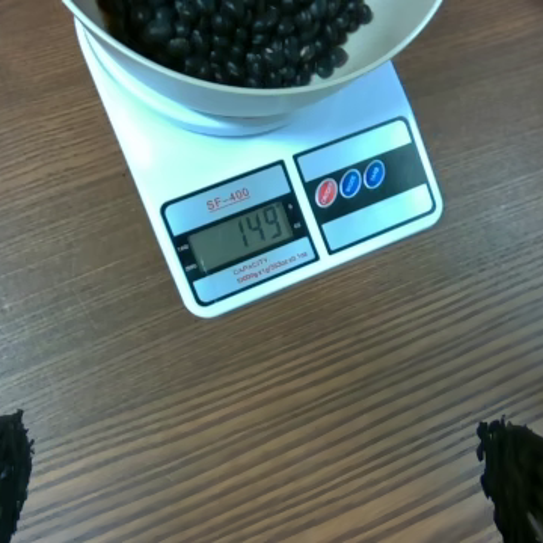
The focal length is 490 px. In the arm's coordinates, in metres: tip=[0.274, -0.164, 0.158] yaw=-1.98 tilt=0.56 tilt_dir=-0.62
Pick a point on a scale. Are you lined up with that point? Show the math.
Scale: pixel (278, 195)
Spot straight below the gripper: (224, 364)
Gap right in the picture ≈ 0.025 m
Gap up in the picture ≈ 0.088 m
Picture right, in the arm's axes = (cos(yaw), sin(yaw)) = (cos(-1.98), sin(-1.98)) = (-0.398, -0.917)
Picture up, in the arm's axes = (-sin(yaw), cos(yaw)) = (0.917, -0.398)
Move = gap right × picture right + gap up × picture up = 0.025 × (-0.398, -0.917) + 0.088 × (0.917, -0.398) = (0.071, -0.058) m
Target = tip + move = (0.274, -0.164) + (0.071, -0.058) = (0.345, -0.222) m
Distance to move = √(0.071² + (-0.058)²) = 0.092 m
Lined up (within 0.02 m)? 0.092 ≥ 0.02, so no
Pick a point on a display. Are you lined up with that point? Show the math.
Display: pixel (255, 231)
Spot straight below the gripper: (224, 364)
Gap right in the picture ≈ 0.015 m
Gap up in the picture ≈ 0.070 m
Picture right, in the arm's axes = (cos(yaw), sin(yaw)) = (cos(-1.98), sin(-1.98)) = (-0.398, -0.917)
Picture up, in the arm's axes = (-sin(yaw), cos(yaw)) = (0.917, -0.398)
Move = gap right × picture right + gap up × picture up = 0.015 × (-0.398, -0.917) + 0.070 × (0.917, -0.398) = (0.058, -0.042) m
Target = tip + move = (0.274, -0.164) + (0.058, -0.042) = (0.332, -0.206) m
Distance to move = √(0.058² + (-0.042)²) = 0.072 m
Lined up (within 0.02 m)? 0.072 ≥ 0.02, so no
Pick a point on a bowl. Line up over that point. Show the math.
Bowl: pixel (201, 92)
Spot straight below the gripper: (224, 364)
Gap right in the picture ≈ -0.014 m
Gap up in the picture ≈ 0.104 m
Picture right, in the arm's axes = (cos(yaw), sin(yaw)) = (cos(-1.98), sin(-1.98)) = (-0.398, -0.917)
Picture up, in the arm's axes = (-sin(yaw), cos(yaw)) = (0.917, -0.398)
Move = gap right × picture right + gap up × picture up = -0.014 × (-0.398, -0.917) + 0.104 × (0.917, -0.398) = (0.101, -0.029) m
Target = tip + move = (0.274, -0.164) + (0.101, -0.029) = (0.375, -0.193) m
Distance to move = √(0.101² + (-0.029)²) = 0.105 m
Lined up already (within 0.02 m)? 0.105 ≥ 0.02, so no
